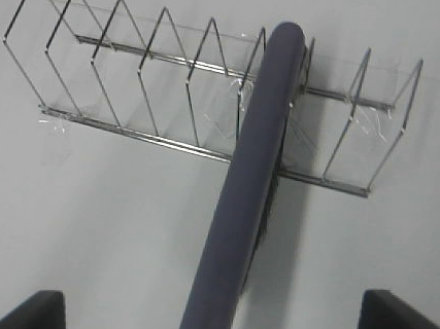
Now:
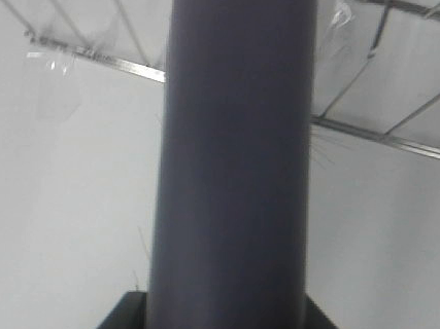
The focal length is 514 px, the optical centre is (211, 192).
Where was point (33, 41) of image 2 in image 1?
[43, 112]
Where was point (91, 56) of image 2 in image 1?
[81, 120]
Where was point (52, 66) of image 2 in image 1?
[55, 128]
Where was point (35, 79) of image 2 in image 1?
[42, 137]
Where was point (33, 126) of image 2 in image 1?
[38, 167]
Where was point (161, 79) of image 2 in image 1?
[128, 135]
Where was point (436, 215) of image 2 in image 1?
[319, 222]
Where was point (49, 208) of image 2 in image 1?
[44, 223]
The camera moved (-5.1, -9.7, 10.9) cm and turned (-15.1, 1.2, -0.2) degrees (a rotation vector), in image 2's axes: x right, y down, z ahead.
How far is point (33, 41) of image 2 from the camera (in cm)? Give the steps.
In image 1: (43, 112)
Lens distortion: small
With the camera's turn undone = (43, 112) rotated by (15.1, -1.2, 0.2) degrees = (17, -38)
Parallax in y = -38 − 41 = -79 px
Pixels from centre = -38 − 192 = -230 px
Depth = (focal length × move down − pixels from centre × move ahead) / parallax = (514 × (-9.7) − (-230) × 10.9) / (-79) = (-4985.8 − (-2507)) / (-79) = -2478.8 / (-79) = 31.4 cm
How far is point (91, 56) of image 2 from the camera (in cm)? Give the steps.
In image 1: (81, 120)
Lens distortion: small
With the camera's turn undone = (81, 120) rotated by (15.1, -1.2, 0.2) degrees = (59, -28)
Parallax in y = -28 − 56 = -84 px
Pixels from centre = -28 − 192 = -220 px
Depth = (focal length × move down − pixels from centre × move ahead) / parallax = (514 × (-9.7) − (-220) × 10.9) / (-84) = (-4985.8 − (-2398)) / (-84) = -2587.8 / (-84) = 30.8 cm
